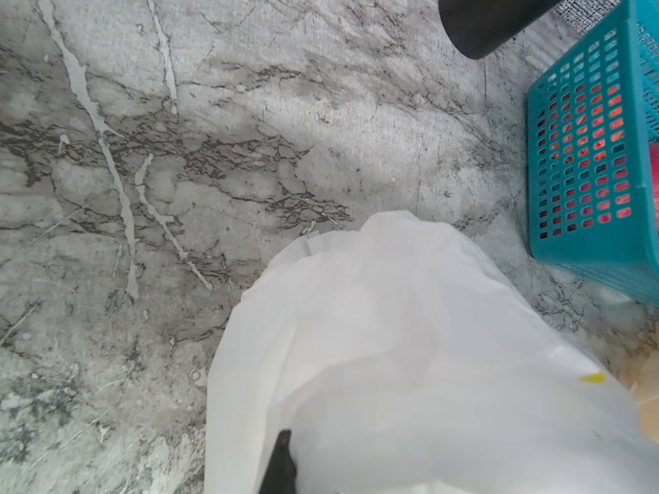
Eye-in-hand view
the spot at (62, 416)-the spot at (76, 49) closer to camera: the spot at (62, 416)
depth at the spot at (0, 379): 13.2cm
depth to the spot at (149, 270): 17.1cm
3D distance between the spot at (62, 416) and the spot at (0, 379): 3.0cm
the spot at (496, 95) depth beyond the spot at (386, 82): 8.8cm
